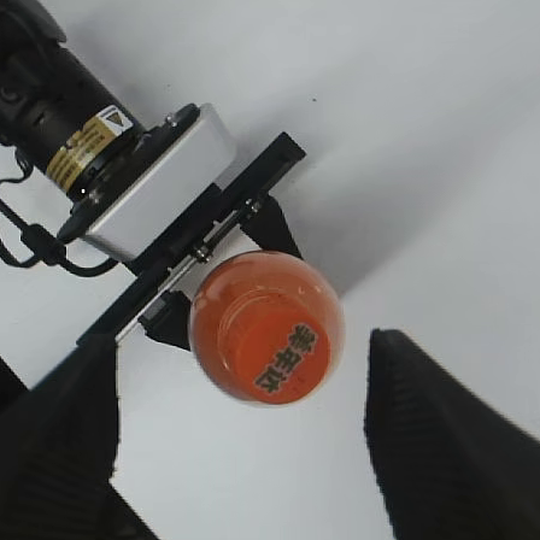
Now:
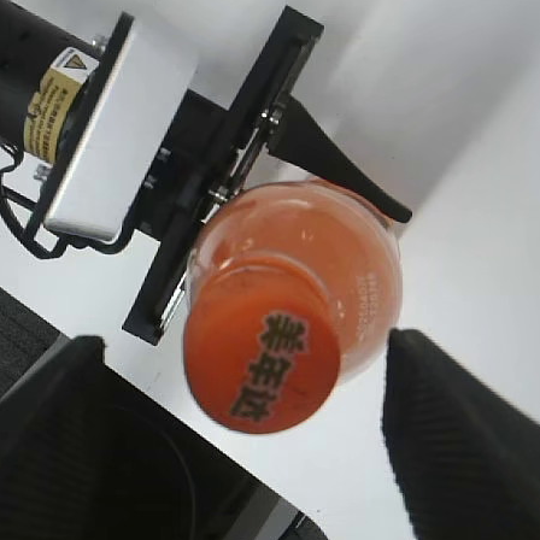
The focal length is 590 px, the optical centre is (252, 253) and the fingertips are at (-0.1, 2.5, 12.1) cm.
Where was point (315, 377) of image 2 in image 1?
[311, 371]
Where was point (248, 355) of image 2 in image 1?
[278, 346]
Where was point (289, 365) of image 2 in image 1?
[300, 359]
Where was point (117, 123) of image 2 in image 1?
[168, 179]
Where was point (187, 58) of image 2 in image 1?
[229, 151]
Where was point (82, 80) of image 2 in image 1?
[117, 133]
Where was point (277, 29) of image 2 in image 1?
[272, 146]
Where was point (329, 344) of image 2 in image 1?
[325, 351]
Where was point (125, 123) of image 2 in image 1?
[176, 179]
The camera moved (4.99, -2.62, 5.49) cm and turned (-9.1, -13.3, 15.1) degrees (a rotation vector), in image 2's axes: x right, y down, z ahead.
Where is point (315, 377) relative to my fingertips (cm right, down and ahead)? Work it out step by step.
Match in image 1: (311, 371)
Lens distortion: small
With the camera's turn undone = (311, 371) rotated by (9.1, 13.3, -15.1) degrees = (470, 242)
Parallax in x = 470 - 315 = 155 px
Pixels from centre = 470 - 252 = 218 px
Depth = (focal length * move right - pixels from centre * move ahead) / parallax = (590 * 4.99 - 218 * 5.49) / 155 = (2944.1 - 1196.82) / 155 = 1747.28 / 155 = 11.3 cm
Right of the camera = (x - centre x) * depth / focal length = (315 - 252) * 11.3 / 590 = 1.2 cm
Down from the camera = (y - centre y) * depth / focal length = (377 - 253) * 11.3 / 590 = 2.4 cm
Offset = (right, down, depth) - fingertips = (1.2, 2.4, 11.3) - (-0.1, 2.5, 12.1) = (1.3, -0.1, -0.8) cm
If I closed now, would that point be between the fingertips? yes
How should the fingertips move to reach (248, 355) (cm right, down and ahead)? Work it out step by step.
Match in image 1: (278, 346)
Lens distortion: small
With the camera's turn undone = (278, 346) rotated by (9.1, 13.3, -15.1) degrees = (429, 225)
Parallax in x = 429 - 248 = 181 px
Pixels from centre = 429 - 252 = 177 px
Depth = (focal length * move right - pixels from centre * move ahead) / parallax = (590 * 4.99 - 177 * 5.49) / 181 = (2944.1 - 971.73) / 181 = 1972.37 / 181 = 10.9 cm
Right of the camera = (x - centre x) * depth / focal length = (248 - 252) * 10.9 / 590 = -0.1 cm
Down from the camera = (y - centre y) * depth / focal length = (355 - 253) * 10.9 / 590 = 1.9 cm
Offset = (right, down, depth) - fingertips = (-0.1, 1.9, 10.9) - (-0.1, 2.5, 12.1) = (0.0, -0.6, -1.2) cm
If I closed now, would that point be between the fingertips? maybe
